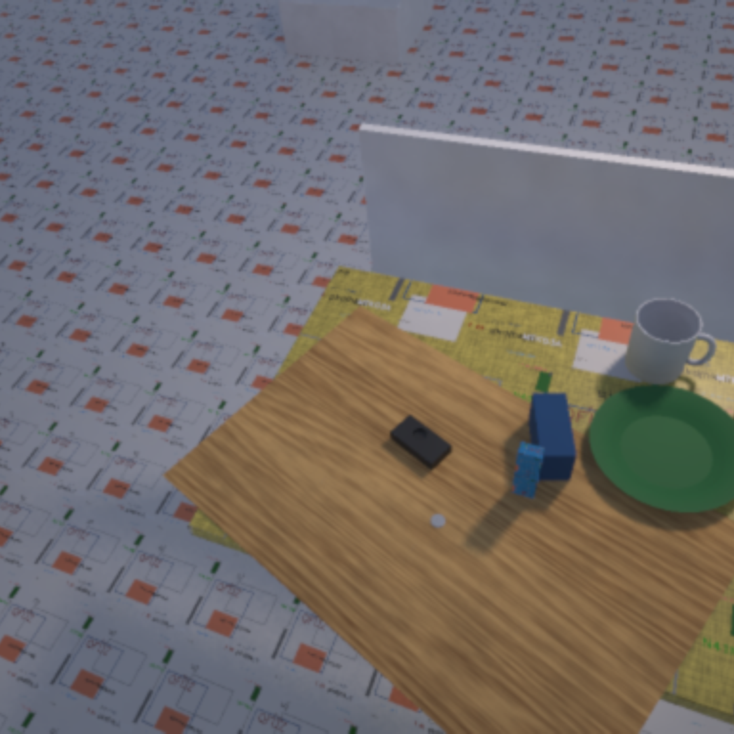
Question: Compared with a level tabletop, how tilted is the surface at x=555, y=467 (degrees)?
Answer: 90°

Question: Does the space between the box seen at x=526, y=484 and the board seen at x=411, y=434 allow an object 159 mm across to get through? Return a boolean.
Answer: False

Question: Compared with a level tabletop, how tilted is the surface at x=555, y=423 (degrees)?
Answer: 0°

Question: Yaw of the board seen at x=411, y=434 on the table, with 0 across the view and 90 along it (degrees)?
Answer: 45°

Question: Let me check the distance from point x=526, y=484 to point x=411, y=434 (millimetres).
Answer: 178 mm

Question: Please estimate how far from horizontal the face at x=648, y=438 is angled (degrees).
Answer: 0°

